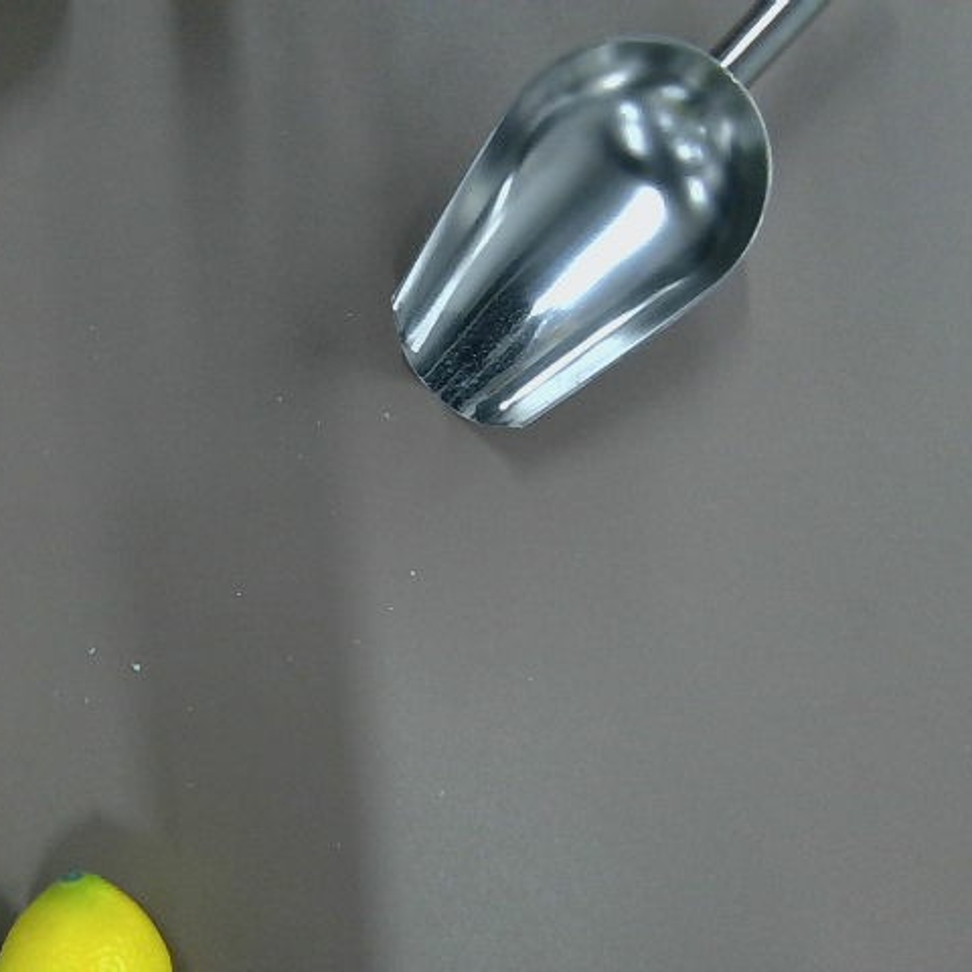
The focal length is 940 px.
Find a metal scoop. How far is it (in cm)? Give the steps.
Pixel: (610, 197)
Endpoints: (505, 115), (732, 267)
Span in pixels = sqrt((732 - 505)**2 + (267 - 115)**2) = 273 px
Actual span ~ 9.7 cm
Distance from the camera = focal length * actual span / span in pixels = 940 * 9.7 / 273 = 33.4 cm
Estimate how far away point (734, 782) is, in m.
0.357
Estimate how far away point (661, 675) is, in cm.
35.9
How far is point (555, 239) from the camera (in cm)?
33.9
